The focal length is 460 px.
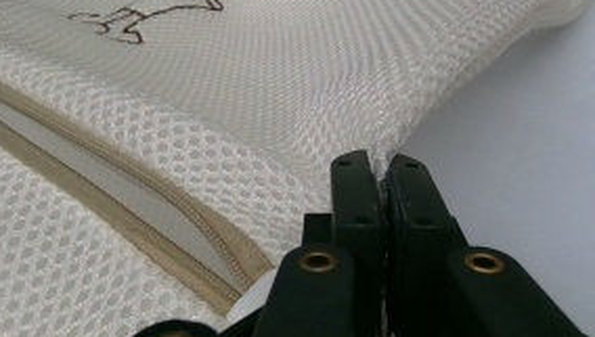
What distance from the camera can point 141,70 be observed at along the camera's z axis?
23.2 cm

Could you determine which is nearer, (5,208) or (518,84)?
(5,208)

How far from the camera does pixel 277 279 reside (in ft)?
0.223

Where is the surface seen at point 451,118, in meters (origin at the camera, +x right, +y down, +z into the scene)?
(0.075, -0.024, 0.216)

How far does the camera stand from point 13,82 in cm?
18.5

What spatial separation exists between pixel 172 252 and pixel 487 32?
133 millimetres

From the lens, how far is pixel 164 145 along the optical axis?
145 millimetres

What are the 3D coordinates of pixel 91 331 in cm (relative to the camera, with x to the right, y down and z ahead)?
(-5.2, 4.2, 12.0)

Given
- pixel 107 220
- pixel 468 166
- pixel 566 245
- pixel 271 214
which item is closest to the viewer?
pixel 271 214

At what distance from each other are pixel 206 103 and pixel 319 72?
52 mm

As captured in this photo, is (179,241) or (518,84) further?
(518,84)

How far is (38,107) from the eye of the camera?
0.584ft

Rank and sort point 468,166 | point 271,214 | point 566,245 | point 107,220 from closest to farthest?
point 271,214 < point 107,220 < point 566,245 < point 468,166

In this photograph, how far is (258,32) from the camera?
0.818ft

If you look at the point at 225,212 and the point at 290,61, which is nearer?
the point at 225,212

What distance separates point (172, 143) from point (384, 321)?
89 mm

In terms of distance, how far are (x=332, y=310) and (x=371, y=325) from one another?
0.93 inches

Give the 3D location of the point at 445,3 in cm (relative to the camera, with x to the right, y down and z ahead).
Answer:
(6.1, -6.8, 18.3)

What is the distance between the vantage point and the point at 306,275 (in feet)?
0.225

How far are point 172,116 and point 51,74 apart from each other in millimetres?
68

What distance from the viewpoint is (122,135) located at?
15.4 cm

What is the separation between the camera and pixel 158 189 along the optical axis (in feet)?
0.475

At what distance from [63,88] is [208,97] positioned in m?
0.059
